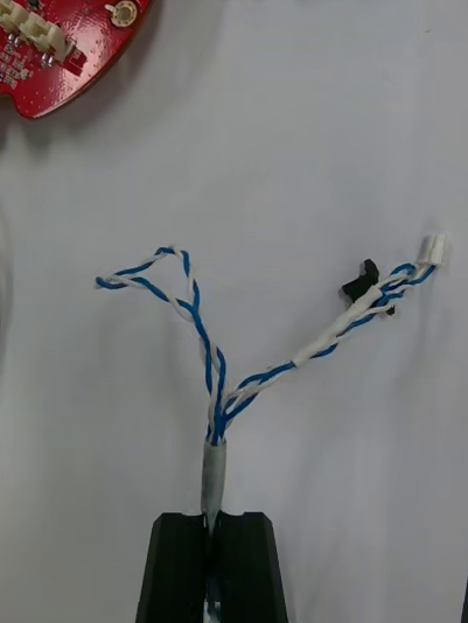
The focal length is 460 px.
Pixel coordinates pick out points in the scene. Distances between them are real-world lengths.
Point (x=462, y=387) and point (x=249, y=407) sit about 58 mm from each other.
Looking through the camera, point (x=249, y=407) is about 131 mm away.
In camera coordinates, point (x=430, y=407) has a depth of 128 mm.
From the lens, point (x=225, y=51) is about 118 mm away.
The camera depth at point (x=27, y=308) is 129 mm.
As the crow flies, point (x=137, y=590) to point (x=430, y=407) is 102 mm.
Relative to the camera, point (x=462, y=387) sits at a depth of 127 mm.
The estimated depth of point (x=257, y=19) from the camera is 117 mm.
